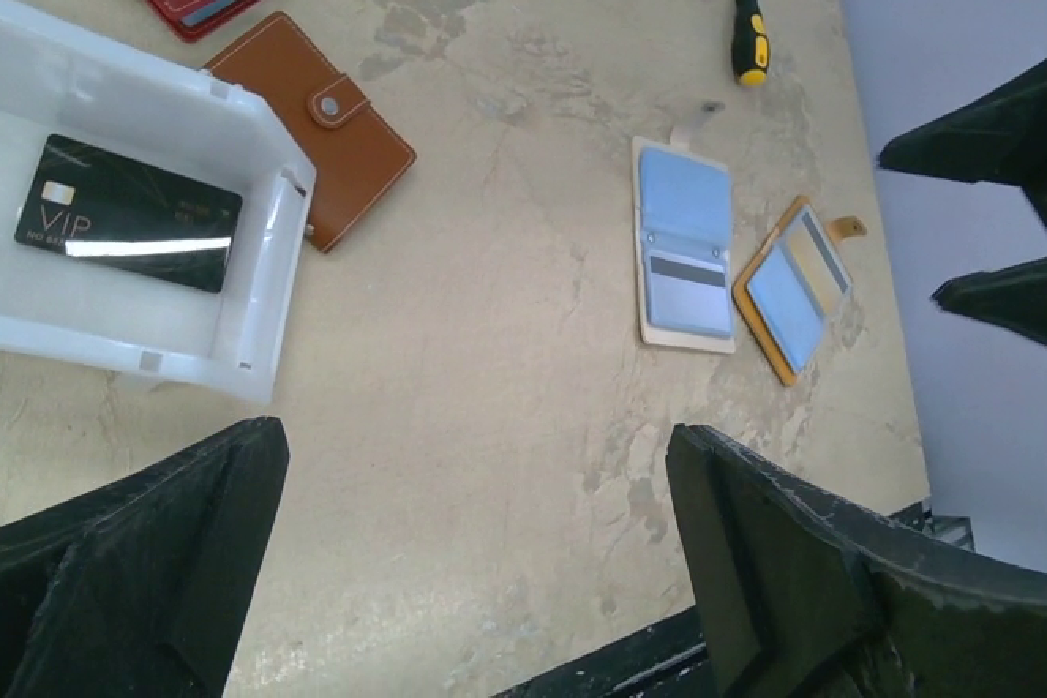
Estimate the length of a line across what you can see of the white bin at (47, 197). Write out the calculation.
True span ≈ 11.9 cm
Edges: (18, 351), (79, 28)
Apparent span = √((79 - 18)² + (351 - 28)²) = 329 px
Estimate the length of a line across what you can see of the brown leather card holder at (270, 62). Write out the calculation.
True span ≈ 10.3 cm
Edges: (232, 44), (370, 206)
Apparent span = √((370 - 232)² + (206 - 44)²) = 213 px
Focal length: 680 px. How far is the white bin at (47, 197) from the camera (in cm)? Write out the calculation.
Distance from the camera = focal length · true span / apparent span = 680 · 11.9 / 329 = 24.6 cm
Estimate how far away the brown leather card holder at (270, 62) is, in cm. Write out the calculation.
Distance from the camera = focal length · true span / apparent span = 680 · 10.3 / 213 = 32.9 cm
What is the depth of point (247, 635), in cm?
32.0
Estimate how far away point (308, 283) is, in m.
0.360
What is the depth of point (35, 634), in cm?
6.9
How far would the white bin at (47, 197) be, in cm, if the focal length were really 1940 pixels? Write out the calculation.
Distance from the camera = focal length · true span / apparent span = 1940 · 11.9 / 329 = 70.2 cm
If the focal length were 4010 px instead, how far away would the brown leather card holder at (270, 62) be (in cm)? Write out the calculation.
Distance from the camera = focal length · true span / apparent span = 4010 · 10.3 / 213 = 193.9 cm
